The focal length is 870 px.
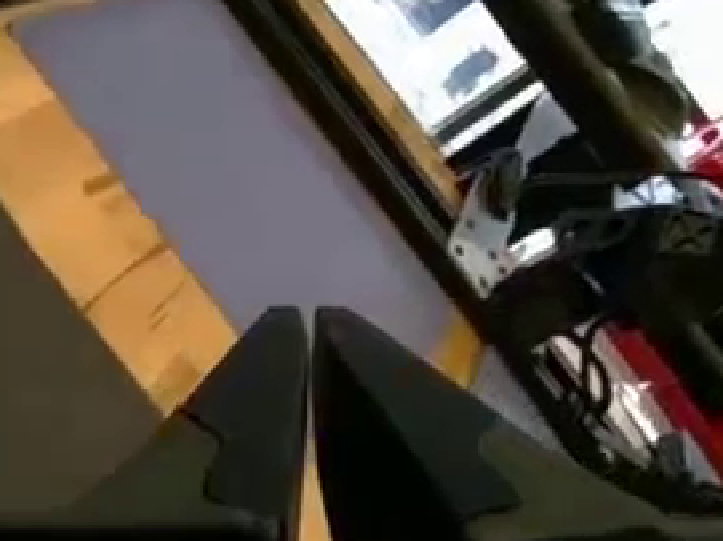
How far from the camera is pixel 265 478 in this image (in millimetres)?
63

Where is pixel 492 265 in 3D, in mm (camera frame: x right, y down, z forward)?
(98, -5, 698)

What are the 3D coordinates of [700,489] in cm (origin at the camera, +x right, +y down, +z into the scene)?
(24.2, 15.7, 68.6)

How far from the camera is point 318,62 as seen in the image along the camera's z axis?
0.66 metres

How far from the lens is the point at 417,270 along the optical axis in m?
0.65

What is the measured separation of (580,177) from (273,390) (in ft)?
2.76

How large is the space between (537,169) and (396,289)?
0.40 metres

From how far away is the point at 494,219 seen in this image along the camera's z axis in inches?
29.85

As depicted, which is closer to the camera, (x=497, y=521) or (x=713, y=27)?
(x=497, y=521)

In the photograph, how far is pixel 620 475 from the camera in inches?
27.27

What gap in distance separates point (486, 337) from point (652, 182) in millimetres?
362

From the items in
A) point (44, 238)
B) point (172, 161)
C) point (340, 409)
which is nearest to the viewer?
point (340, 409)

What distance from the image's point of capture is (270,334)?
9.4cm

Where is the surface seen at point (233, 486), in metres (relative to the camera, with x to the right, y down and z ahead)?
(-0.009, 0.015, 0.061)

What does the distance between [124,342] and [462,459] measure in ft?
1.04

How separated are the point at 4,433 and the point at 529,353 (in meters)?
0.46

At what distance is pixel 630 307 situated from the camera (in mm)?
616

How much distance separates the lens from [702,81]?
9.776 ft

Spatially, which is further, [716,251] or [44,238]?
[716,251]

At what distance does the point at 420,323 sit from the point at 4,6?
339 mm

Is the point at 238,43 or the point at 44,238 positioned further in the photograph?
the point at 238,43

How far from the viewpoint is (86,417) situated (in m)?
0.33

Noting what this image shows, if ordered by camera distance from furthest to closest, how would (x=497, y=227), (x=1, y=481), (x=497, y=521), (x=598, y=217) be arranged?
(x=497, y=227)
(x=598, y=217)
(x=1, y=481)
(x=497, y=521)
